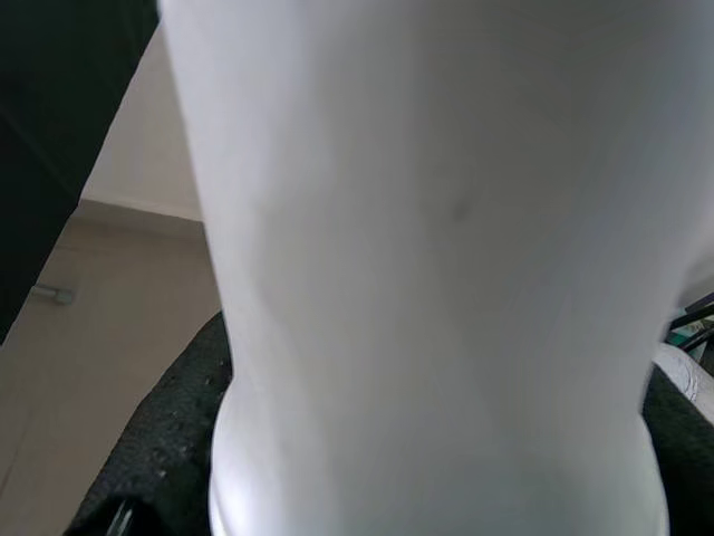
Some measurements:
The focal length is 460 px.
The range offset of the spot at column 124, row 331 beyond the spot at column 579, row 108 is 73.6 centimeters.
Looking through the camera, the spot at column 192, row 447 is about 6.0 centimeters away.
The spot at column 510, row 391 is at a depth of 6.1 centimeters.
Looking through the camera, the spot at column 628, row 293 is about 6.8 centimeters away.
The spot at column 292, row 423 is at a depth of 6.2 centimeters.
